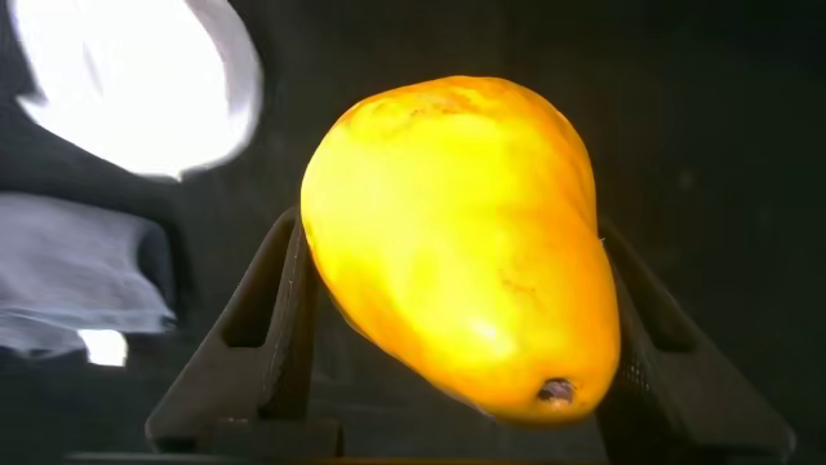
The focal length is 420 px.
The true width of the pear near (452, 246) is 2.2 inches.
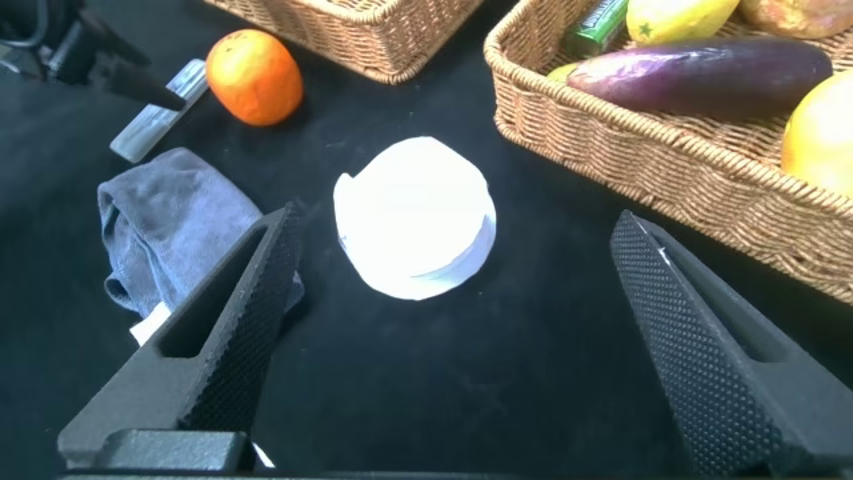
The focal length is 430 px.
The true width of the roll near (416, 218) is 3.9 inches.
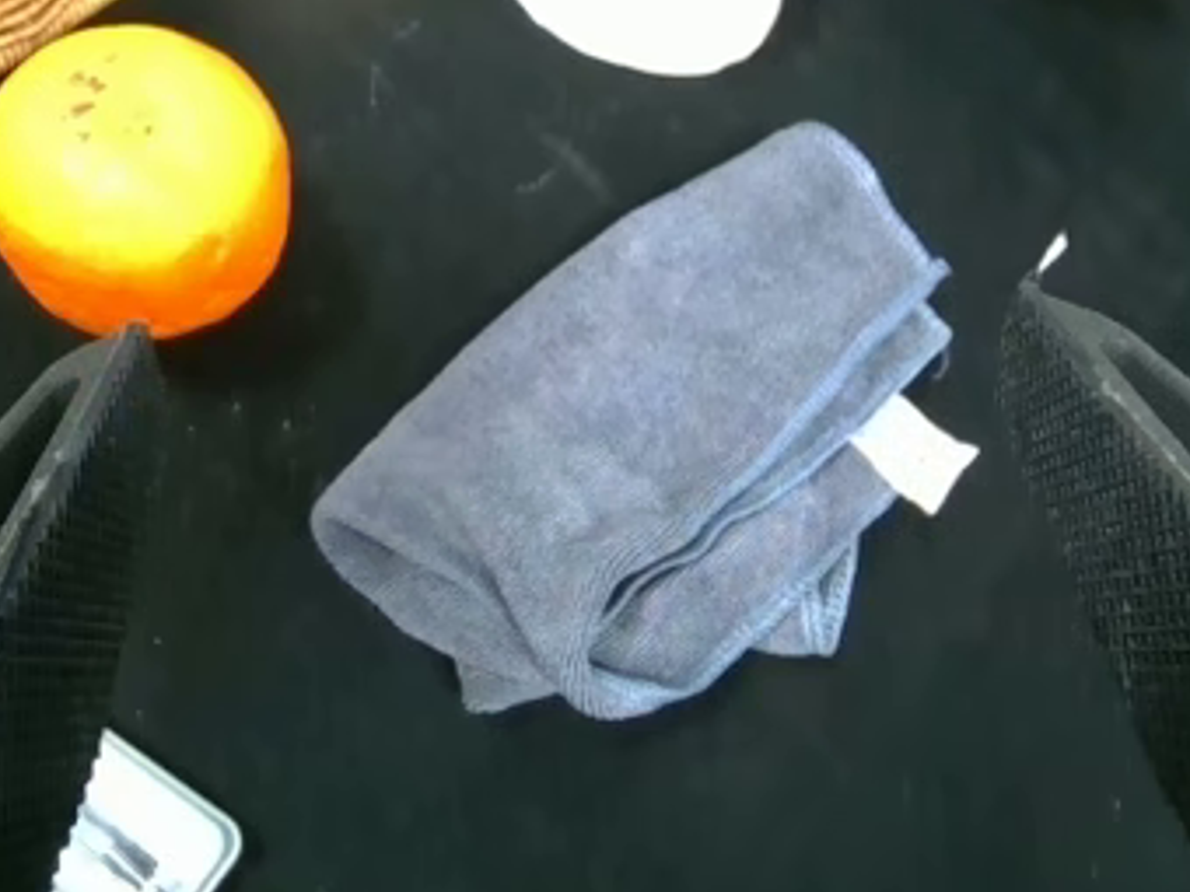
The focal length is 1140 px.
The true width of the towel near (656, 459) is 4.7 inches.
